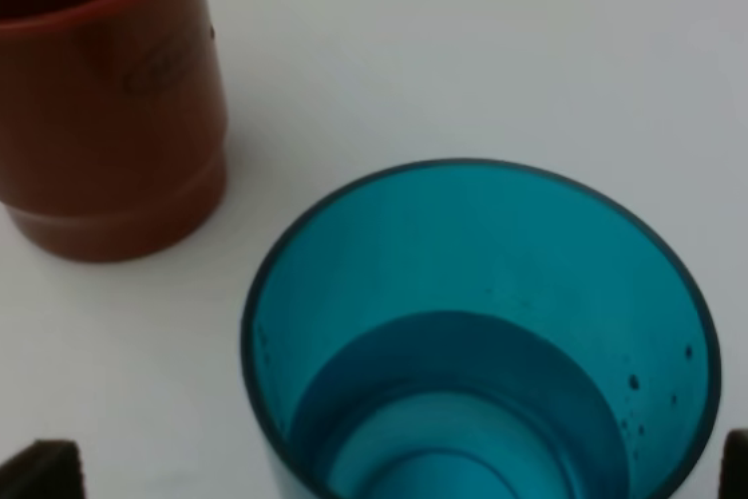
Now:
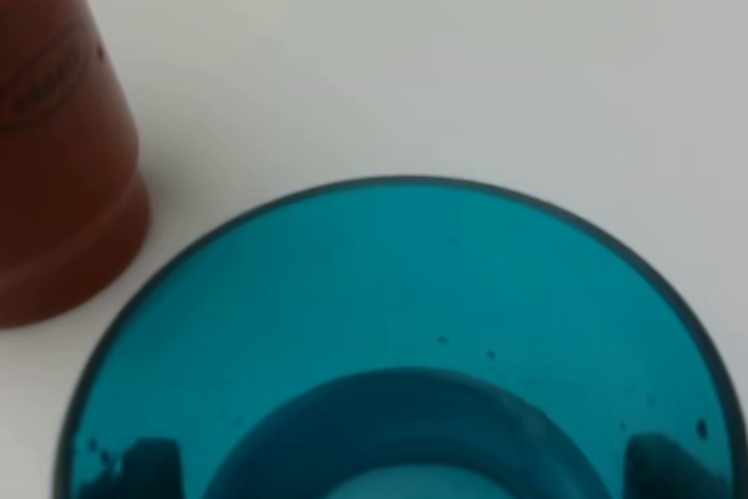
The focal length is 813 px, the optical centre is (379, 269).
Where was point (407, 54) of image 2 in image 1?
[455, 57]
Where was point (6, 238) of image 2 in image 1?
[120, 184]
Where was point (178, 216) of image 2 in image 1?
[250, 181]
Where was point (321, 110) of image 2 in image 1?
[377, 100]
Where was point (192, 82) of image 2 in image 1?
[263, 66]
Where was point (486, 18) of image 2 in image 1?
[526, 31]
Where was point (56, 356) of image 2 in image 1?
[145, 290]
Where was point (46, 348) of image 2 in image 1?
[136, 283]
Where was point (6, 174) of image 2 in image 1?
[131, 130]
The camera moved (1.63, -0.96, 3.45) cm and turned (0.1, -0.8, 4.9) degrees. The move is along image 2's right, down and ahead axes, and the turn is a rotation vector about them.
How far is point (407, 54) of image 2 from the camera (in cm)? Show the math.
In image 1: (455, 57)
Lens distortion: small
With the camera's turn undone = (455, 57) rotated by (-0.1, 0.8, -4.9) degrees = (448, 52)
Disparity in x = 448 - 407 = 41 px
Pixels from centre = 448 - 379 = 69 px
Depth = (focal length * move right - pixels from centre * move ahead) / disparity = (813 * 1.63 - 69 * 3.45) / 41 = (1325.19 - 238.05) / 41 = 1087.14 / 41 = 26.5 cm
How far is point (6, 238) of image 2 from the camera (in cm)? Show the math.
In image 1: (120, 184)
Lens distortion: small
With the camera's turn undone = (120, 184) rotated by (-0.1, 0.8, -4.9) degrees = (126, 208)
Disparity in x = 126 - 6 = 120 px
Pixels from centre = 126 - 379 = -253 px
Depth = (focal length * move right - pixels from centre * move ahead) / disparity = (813 * 1.63 - (-253) * 3.45) / 120 = (1325.19 - (-872.85)) / 120 = 2198.04 / 120 = 18.3 cm
